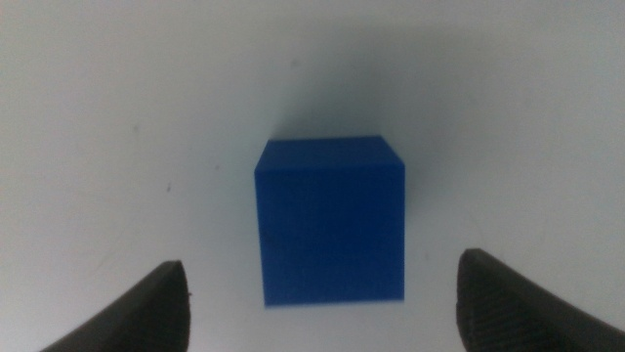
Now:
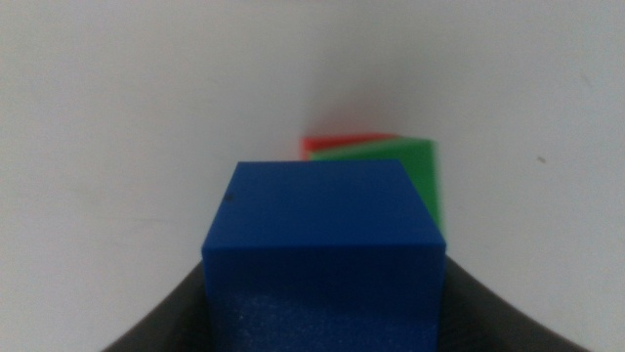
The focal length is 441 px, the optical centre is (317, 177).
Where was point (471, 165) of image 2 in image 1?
out of view
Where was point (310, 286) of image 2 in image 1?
moved
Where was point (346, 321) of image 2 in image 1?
moved
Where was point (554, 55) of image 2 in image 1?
out of view
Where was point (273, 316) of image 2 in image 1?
moved
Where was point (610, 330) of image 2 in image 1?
out of view
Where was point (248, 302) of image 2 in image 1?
moved
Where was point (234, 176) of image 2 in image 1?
moved
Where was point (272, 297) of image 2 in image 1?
moved
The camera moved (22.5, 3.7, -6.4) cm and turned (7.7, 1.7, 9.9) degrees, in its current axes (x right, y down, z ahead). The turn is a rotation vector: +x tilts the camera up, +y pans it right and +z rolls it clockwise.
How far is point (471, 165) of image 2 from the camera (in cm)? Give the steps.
Same point in image 1: out of view, so can't triangulate
Depth ≈ 28.1 cm
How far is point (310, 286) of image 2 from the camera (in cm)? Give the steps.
Same point in image 1: it moved, so can't triangulate
Depth ≈ 9.1 cm
